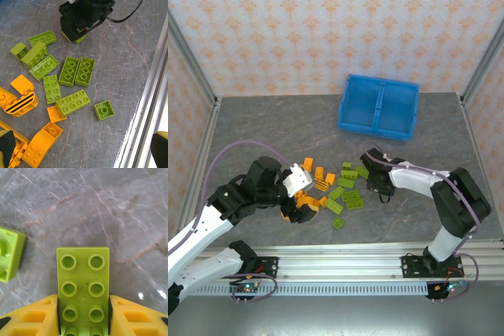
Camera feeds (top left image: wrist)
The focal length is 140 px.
What's the camera's distance to the small green brick at column 104, row 110, in millimeters? Roughly is fine. Digits only. 291
The spot at column 21, row 11 is how far from the camera, in millimeters? Roughly is fine. Digits only. 399
Report the depth value at the spot at column 123, row 150. Answer in millimeters. Roughly is fine. Digits only. 277
does the spot at column 61, row 3 exceed 600 millimeters in distance from the camera
(yes/no) No.
